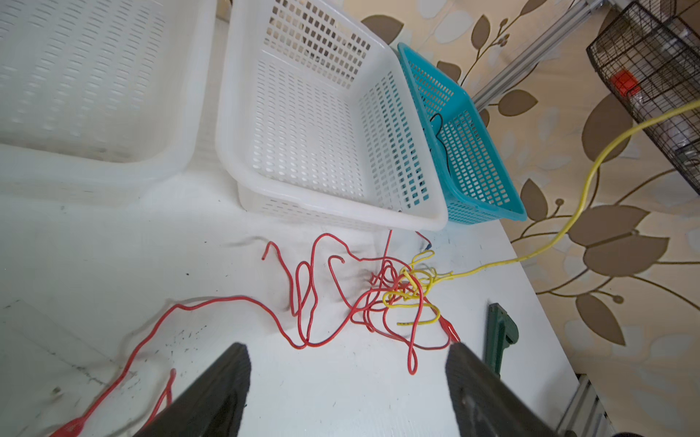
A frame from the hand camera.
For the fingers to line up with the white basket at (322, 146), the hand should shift 3.7 centimetres to the left.
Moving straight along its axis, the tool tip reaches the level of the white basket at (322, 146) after 32.2 centimetres.
